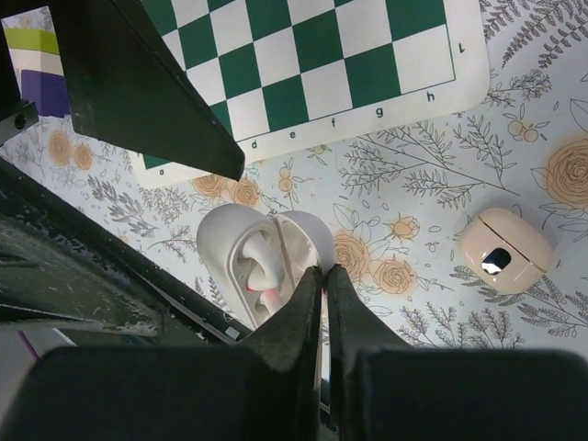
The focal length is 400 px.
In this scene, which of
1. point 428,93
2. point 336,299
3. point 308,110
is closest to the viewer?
point 336,299

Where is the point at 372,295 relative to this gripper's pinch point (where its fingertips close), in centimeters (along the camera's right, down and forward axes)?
(5.0, 3.9, 15.9)

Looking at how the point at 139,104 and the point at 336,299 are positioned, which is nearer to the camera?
the point at 336,299

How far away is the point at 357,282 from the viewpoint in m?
0.313

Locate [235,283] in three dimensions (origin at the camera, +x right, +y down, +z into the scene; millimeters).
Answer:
(-20, 22, 138)

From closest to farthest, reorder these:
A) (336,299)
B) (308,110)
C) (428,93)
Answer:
1. (336,299)
2. (428,93)
3. (308,110)

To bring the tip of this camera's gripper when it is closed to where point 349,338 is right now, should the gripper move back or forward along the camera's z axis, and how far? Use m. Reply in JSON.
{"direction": "back", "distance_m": 0.069}

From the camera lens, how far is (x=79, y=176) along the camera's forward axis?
46.0cm

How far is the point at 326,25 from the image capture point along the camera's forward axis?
0.969ft

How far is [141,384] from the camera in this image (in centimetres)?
3.3

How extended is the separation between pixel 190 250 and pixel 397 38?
26.3cm

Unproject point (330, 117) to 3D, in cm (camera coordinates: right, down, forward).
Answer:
(2.8, -7.9, 30.4)

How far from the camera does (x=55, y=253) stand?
0.315 feet

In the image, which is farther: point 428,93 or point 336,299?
point 428,93

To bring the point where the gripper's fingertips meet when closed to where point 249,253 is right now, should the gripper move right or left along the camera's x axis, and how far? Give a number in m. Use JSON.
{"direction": "left", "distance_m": 0.027}

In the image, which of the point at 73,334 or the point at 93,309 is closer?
the point at 93,309

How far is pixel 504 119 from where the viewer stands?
0.246m

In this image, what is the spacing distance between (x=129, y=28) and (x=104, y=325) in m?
0.103

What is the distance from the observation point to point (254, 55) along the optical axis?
0.329 metres

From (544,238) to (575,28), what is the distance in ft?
0.415

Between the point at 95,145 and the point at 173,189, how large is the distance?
0.117m

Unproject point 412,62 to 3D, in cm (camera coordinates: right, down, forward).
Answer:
(8.2, -10.9, 26.9)

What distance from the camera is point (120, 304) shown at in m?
0.107

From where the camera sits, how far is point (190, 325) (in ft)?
1.343

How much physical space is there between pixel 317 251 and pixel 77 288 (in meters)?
0.069

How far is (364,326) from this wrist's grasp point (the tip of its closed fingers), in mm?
62

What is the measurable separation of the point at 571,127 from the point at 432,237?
11.1 centimetres
